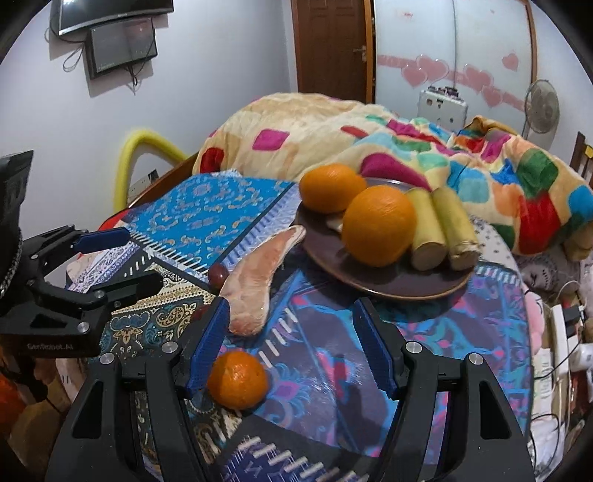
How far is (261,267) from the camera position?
0.169 meters

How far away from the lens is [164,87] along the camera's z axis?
0.971 m

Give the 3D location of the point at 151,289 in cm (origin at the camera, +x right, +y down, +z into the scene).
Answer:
(-9.4, 2.9, 13.3)

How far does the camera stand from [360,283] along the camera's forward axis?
0.162 meters

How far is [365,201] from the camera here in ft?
0.528

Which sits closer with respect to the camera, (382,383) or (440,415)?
(382,383)

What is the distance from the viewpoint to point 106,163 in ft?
2.738

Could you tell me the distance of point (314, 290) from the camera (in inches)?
7.32

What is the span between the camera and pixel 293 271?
0.203 m

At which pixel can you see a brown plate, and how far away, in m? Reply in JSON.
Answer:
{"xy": [374, 286], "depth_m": 0.165}

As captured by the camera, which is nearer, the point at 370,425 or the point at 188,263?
the point at 370,425

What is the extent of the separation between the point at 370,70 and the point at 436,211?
6.207 ft

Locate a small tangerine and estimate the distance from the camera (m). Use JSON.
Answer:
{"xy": [237, 378], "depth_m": 0.108}

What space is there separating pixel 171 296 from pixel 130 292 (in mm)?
76

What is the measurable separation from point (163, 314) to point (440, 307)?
9.38 inches

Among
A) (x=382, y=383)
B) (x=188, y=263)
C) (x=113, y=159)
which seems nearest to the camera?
(x=382, y=383)

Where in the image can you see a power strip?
(560, 341)

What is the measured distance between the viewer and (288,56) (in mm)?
2002

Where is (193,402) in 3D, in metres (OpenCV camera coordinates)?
(-0.064, 0.104, 0.117)

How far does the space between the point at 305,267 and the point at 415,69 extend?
202.5cm
